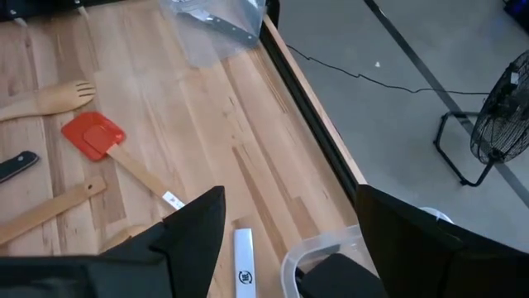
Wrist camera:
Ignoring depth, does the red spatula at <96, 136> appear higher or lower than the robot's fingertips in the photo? Higher
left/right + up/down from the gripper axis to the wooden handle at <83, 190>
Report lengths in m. Left by 0.282 m, then down by 0.138 m
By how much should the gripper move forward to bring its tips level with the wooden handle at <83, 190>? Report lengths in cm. 24.5 cm
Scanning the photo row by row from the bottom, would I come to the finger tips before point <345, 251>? No
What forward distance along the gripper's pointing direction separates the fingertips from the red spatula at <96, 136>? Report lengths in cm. 30.7 cm
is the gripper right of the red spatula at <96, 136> Yes
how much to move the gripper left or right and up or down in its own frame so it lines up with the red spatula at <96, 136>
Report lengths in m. Left by 0.287 m, then down by 0.074 m
